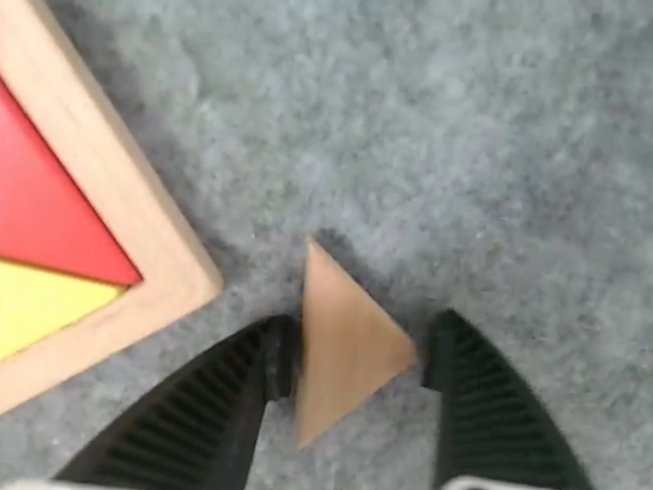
Input: I need to know which of the spot at pixel column 47, row 7 and the plain wooden triangle at column 343, row 348 is farther from the camera.
Output: the plain wooden triangle at column 343, row 348
Input: Which is closer: the spot at pixel column 421, row 26, the spot at pixel column 407, row 410?
Output: the spot at pixel column 421, row 26
Input: Need depth of the spot at pixel column 25, row 37 from the camera. [cm]
Output: approximately 8.1 cm
